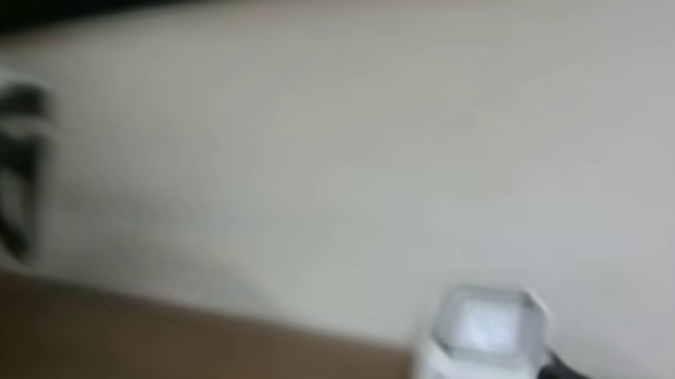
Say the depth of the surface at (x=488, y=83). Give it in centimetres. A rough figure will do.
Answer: 63 centimetres.
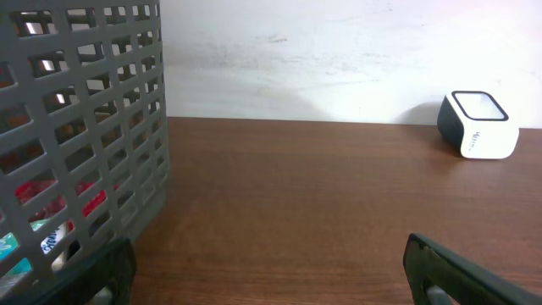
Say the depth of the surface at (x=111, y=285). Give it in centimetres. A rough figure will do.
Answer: 8 centimetres.
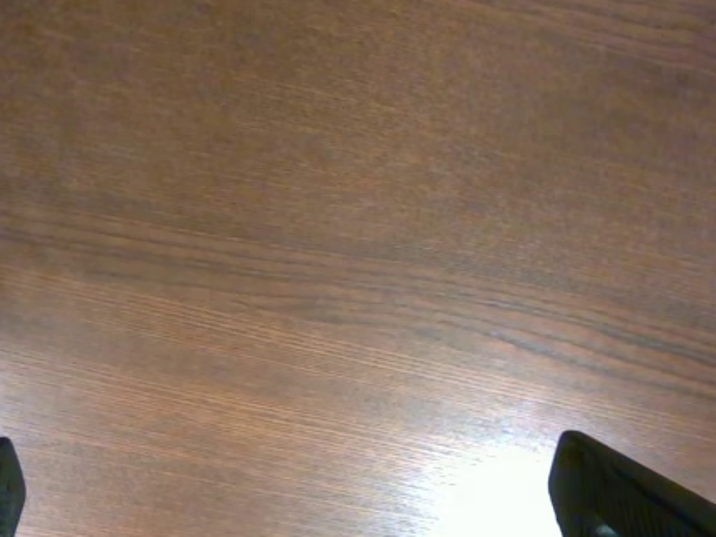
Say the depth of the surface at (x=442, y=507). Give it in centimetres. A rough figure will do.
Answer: 33 centimetres.
